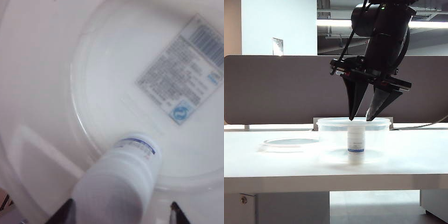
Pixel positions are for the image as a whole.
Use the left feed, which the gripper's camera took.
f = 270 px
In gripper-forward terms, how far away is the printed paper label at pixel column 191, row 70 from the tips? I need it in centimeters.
Roughly 9.3 cm.
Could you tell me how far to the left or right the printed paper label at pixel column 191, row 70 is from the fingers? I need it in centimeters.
3.6 cm right, approximately.
